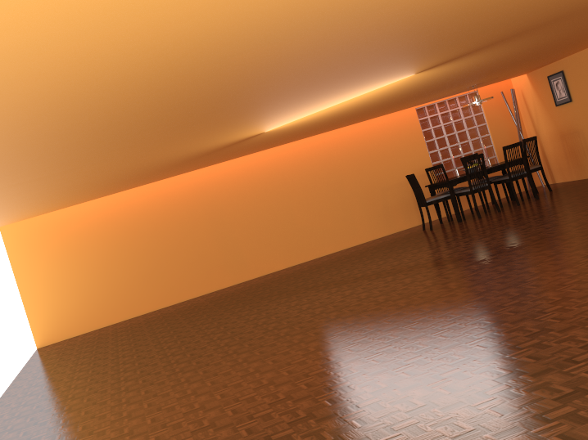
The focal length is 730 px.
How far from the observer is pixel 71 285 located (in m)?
9.86

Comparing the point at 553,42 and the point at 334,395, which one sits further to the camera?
the point at 553,42

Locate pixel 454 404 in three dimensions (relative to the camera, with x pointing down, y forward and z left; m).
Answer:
(0.75, 2.98, -0.65)

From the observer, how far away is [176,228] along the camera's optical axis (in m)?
10.2

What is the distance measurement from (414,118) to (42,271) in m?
5.92

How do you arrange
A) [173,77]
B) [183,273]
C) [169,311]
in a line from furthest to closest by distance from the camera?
1. [183,273]
2. [169,311]
3. [173,77]

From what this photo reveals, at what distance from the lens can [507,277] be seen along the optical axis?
5243 mm

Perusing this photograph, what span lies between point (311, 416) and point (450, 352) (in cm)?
85

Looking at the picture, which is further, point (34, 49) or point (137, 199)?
point (137, 199)

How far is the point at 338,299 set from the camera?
6427 mm

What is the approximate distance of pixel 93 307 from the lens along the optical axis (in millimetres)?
9922

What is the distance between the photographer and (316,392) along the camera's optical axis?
3.71m

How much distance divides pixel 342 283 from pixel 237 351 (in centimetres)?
217

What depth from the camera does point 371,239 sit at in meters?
11.0

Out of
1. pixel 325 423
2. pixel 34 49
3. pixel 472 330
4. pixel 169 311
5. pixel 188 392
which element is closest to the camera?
pixel 34 49

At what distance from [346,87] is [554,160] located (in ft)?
20.6

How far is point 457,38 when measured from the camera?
520 centimetres

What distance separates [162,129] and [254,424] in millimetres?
2406

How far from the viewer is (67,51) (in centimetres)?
250

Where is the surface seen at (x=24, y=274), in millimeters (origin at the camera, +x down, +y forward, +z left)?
(745, 9710, 3689)

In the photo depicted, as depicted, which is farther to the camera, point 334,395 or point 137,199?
point 137,199

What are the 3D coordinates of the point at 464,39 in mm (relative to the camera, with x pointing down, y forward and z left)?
(-1304, 5353, -1228)

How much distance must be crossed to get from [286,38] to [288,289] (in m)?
4.97
